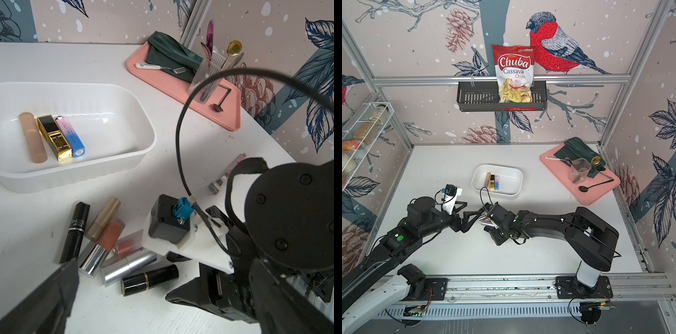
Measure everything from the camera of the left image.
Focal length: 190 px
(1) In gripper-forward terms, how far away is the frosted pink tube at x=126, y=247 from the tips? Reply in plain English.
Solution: Along the tool axis, the frosted pink tube at x=126, y=247 sits beyond the tool tip by 0.125 m.
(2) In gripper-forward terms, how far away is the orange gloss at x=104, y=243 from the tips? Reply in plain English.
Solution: Along the tool axis, the orange gloss at x=104, y=243 sits beyond the tool tip by 0.120 m.
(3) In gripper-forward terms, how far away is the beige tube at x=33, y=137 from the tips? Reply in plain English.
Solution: Along the tool axis, the beige tube at x=33, y=137 sits beyond the tool tip by 0.219 m.
